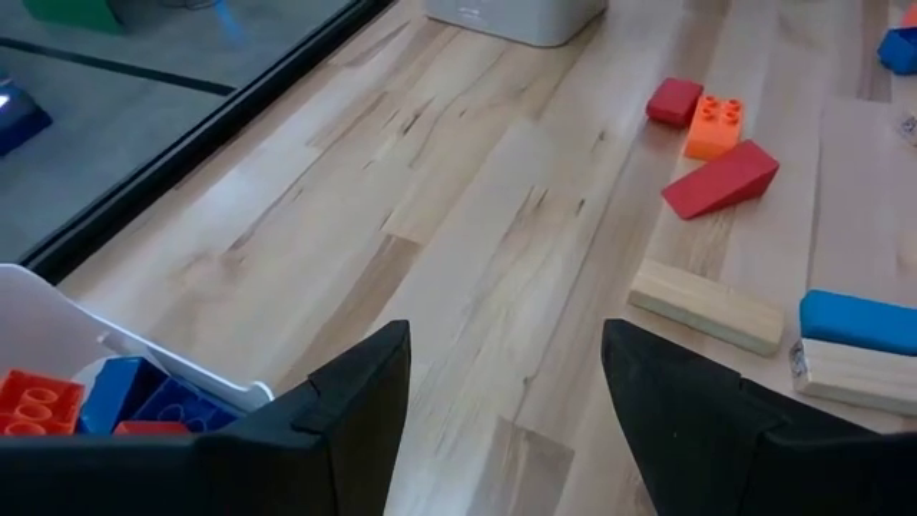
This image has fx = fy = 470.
fingertips to the scattered blocks at (x=473, y=187) (cm): 24.1
